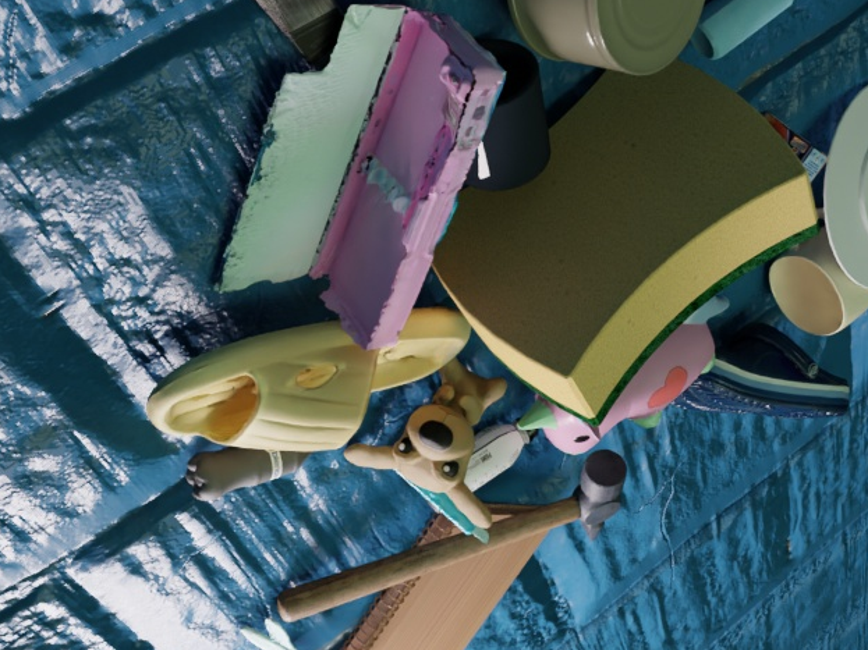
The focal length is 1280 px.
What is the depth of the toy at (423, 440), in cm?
104.5
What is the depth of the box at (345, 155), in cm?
81.1
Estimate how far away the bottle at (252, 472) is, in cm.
95.8
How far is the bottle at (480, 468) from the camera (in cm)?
114.1
